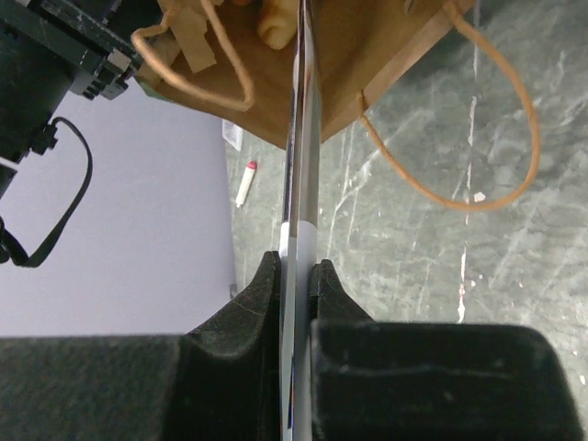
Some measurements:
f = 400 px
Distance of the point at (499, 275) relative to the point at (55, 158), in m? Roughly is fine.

~0.61 meters.

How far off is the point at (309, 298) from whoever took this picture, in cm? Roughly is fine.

~10 centimeters.

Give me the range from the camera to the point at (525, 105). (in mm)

~207 millimeters.

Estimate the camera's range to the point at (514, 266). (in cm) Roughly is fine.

~24 centimeters.

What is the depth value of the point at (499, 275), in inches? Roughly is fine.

~10 inches.

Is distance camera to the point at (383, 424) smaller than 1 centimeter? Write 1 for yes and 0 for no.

0

